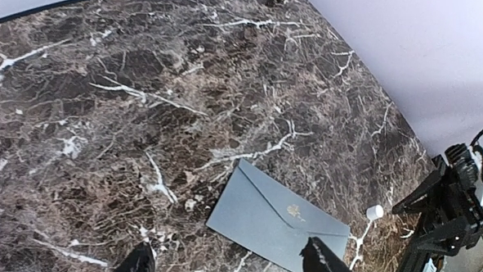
Approach-axis distance from fingertips to the envelope at pixel (258, 214), please. Estimated 0.194 m.
is the envelope at pixel (258, 214) more right than the gripper fingers Yes
